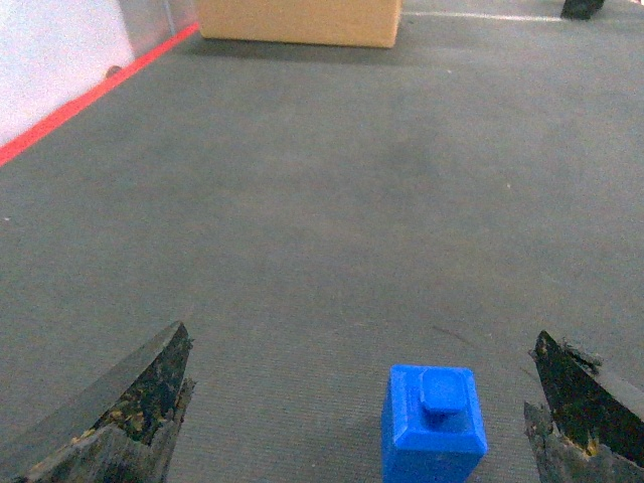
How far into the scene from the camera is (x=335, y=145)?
57.6 cm

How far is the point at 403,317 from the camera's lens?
1.126 ft

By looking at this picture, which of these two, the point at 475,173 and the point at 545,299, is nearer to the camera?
the point at 545,299

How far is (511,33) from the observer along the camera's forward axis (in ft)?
3.34

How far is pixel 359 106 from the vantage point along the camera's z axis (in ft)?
2.23

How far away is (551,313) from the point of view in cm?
34.7

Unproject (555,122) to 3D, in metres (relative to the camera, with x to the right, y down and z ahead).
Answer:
(0.351, -0.204, 0.637)

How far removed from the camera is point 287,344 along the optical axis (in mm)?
323

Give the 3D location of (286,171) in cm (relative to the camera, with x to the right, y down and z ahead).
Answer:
(-5.9, -10.3, 52.3)

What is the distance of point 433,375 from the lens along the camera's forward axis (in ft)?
0.68

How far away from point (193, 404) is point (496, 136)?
0.54m

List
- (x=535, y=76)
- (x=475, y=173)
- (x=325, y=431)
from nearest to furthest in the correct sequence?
(x=325, y=431) → (x=475, y=173) → (x=535, y=76)

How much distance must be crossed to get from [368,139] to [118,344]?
420 millimetres

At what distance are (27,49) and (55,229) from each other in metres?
0.38

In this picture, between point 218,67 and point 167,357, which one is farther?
point 218,67

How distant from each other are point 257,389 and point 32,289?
0.24 m

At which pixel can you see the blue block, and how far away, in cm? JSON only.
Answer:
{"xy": [433, 425], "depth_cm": 20.2}

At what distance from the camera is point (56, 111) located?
67.8 cm
